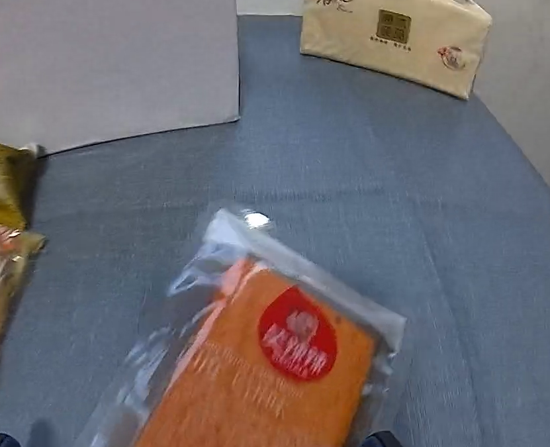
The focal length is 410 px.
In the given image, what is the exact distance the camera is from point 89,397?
0.112 metres

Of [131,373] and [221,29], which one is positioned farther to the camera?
[221,29]

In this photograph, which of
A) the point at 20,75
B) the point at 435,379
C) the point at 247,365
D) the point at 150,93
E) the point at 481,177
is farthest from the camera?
the point at 481,177

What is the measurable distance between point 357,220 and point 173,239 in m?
0.080

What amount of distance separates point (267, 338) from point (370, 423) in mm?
45

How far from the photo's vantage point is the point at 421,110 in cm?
26.4

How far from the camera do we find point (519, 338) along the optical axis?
5.76 inches

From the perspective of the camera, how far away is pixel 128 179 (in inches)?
7.34

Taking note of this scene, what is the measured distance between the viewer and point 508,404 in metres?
0.126

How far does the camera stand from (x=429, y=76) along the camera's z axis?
282 mm

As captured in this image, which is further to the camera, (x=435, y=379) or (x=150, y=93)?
(x=150, y=93)

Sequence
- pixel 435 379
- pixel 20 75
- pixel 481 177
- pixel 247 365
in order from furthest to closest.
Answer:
pixel 481 177
pixel 20 75
pixel 435 379
pixel 247 365

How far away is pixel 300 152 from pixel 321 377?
126 millimetres

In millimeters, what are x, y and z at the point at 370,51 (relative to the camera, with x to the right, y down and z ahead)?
(76, -131, 285)

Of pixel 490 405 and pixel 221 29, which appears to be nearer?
pixel 490 405

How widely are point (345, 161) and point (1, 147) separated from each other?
0.168 metres

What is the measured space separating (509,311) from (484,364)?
3.3 cm

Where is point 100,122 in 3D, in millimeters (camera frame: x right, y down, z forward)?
(-88, -58, 199)

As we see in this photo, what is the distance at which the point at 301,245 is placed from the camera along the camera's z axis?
0.166 m

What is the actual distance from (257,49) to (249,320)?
0.255 metres

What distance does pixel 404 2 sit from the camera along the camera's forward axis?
0.819 ft

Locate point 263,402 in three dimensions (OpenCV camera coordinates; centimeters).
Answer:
(-0.2, 4.8, 10.3)

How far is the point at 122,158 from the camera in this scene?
0.198 meters
